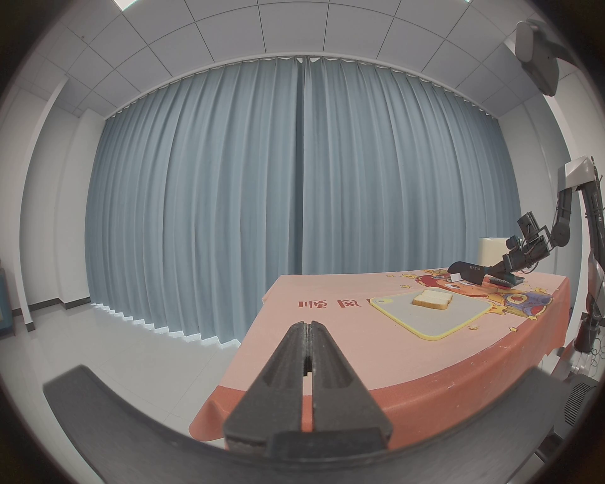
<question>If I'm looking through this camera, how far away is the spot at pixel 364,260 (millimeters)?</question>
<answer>Approx. 1188 millimeters.</answer>
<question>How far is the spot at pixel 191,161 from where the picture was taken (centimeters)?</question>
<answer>Approx. 117.1 centimeters.</answer>
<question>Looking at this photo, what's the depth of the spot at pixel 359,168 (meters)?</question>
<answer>Approx. 1.171 meters.</answer>
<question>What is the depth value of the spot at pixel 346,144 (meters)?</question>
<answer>Approx. 1.202 meters.</answer>
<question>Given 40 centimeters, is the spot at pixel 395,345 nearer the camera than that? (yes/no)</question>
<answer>Yes.</answer>
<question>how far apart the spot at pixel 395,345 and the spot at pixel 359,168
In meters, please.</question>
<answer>Approx. 1.250 meters.</answer>
